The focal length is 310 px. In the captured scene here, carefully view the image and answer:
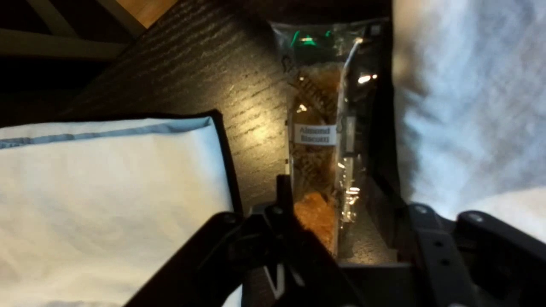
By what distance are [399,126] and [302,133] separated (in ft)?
0.15

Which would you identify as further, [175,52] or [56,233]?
[56,233]

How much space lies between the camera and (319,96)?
0.15m

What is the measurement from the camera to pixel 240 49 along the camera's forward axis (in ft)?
0.56

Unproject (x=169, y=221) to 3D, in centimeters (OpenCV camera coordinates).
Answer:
(-6.8, 4.4, 20.3)

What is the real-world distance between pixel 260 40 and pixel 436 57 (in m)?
0.09

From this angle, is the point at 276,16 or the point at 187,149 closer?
the point at 276,16

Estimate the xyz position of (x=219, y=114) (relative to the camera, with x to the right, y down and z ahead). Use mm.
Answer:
(-33, -24, 188)

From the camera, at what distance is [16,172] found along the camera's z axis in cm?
21.5

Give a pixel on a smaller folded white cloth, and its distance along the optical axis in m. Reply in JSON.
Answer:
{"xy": [106, 204], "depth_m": 0.205}

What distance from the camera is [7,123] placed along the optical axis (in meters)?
0.25

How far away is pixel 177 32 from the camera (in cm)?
17.4

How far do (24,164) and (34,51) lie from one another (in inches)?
4.74

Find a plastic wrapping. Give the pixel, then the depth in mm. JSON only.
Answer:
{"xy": [313, 170], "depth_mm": 161}

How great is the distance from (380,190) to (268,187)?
0.249 ft

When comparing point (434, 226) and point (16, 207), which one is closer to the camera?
point (434, 226)

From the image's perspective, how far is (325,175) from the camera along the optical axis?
0.527 feet

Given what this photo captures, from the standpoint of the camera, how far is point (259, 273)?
231 mm

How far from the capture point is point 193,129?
18.6 centimetres
